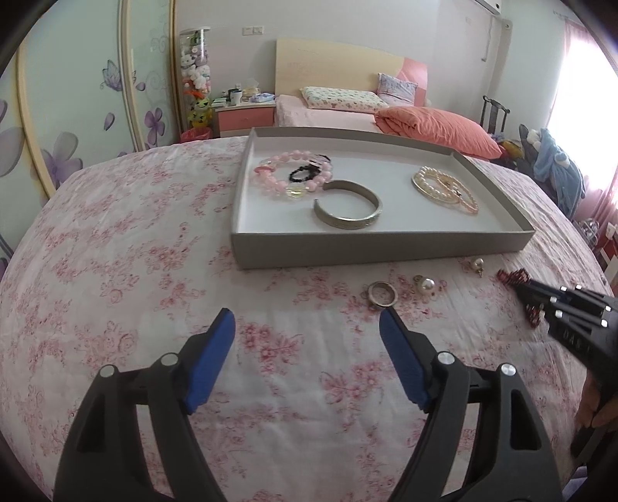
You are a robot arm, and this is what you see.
Which one is less deep in the scene, the spot at pixel x=506, y=247 or the spot at pixel x=437, y=347? -> The spot at pixel x=437, y=347 is in front.
How much distance separates the camera from the spot at pixel x=318, y=346? -> Approximately 13.3 cm.
Can you tell how far the spot at pixel x=197, y=354 is from the camera? -> Estimated at 7.5 cm.
